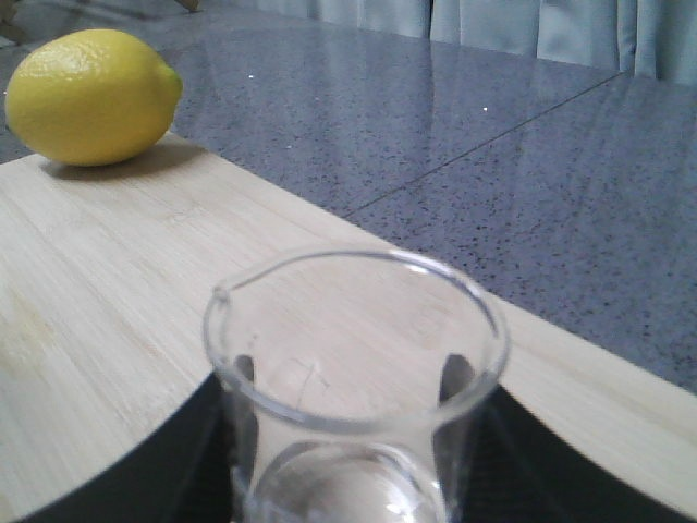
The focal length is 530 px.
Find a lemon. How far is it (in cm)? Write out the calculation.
Pixel: (93, 97)
Edges: (69, 163), (114, 31)
Size in the image = √((114 − 69)² + (163 − 31)²) = 139 px
Real size ≈ 6.9 cm
Depth = focal length × real size / size in the image = 530 × 6.9 / 139 = 26.3 cm
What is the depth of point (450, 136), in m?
0.35
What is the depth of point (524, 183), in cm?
28.7
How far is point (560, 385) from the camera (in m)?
0.15
